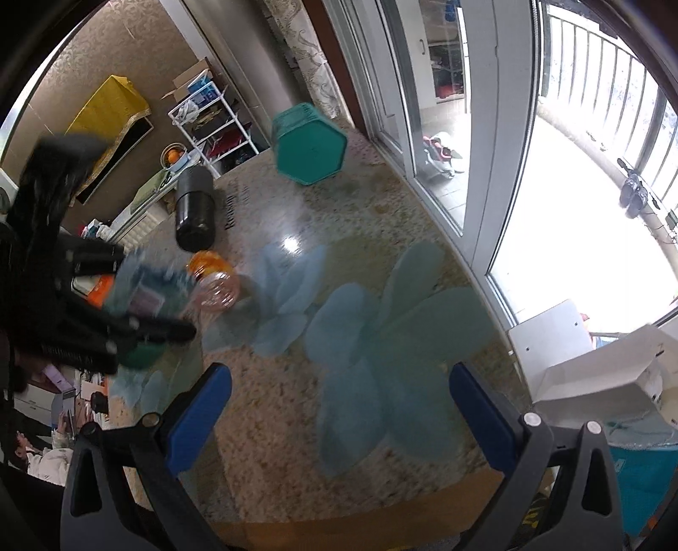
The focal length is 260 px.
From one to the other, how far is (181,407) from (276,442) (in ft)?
0.644

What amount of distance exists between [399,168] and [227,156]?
1.146 meters

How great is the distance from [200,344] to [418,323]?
0.905ft

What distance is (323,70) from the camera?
1020mm

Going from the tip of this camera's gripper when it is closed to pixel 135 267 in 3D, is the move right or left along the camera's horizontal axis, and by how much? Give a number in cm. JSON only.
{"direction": "left", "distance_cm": 14.0}

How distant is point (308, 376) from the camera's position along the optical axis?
0.821ft

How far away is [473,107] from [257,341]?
2.156ft

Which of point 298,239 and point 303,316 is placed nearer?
point 303,316

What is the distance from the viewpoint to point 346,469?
0.200 meters

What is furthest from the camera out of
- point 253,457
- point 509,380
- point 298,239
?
point 298,239

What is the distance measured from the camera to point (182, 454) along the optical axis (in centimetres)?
6.0

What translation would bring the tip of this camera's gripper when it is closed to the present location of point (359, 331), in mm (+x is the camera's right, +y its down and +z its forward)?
(16, 5, 127)

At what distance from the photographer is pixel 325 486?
0.643 feet

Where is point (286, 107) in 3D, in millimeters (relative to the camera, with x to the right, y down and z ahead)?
(-334, -1091, 1259)

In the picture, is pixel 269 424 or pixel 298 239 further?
pixel 298 239

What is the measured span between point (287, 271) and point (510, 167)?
0.541 metres

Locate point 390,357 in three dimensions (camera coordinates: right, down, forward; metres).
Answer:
(0.045, 0.065, 0.236)

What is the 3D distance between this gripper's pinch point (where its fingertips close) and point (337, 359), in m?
0.125

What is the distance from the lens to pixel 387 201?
31.6cm

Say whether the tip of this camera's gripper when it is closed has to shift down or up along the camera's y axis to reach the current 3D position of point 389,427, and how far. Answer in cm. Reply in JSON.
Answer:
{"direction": "down", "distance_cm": 8.8}

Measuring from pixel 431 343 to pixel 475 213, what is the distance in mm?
676

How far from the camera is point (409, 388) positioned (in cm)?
21.8

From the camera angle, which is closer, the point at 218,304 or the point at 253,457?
the point at 253,457

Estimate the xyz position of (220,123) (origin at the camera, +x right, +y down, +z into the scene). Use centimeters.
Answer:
(-72.8, -99.2, 120.6)

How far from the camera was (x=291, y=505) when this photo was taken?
0.192 metres

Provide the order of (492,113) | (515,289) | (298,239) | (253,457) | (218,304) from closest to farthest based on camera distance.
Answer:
(253,457) → (218,304) → (298,239) → (492,113) → (515,289)

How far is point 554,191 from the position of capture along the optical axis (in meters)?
0.411
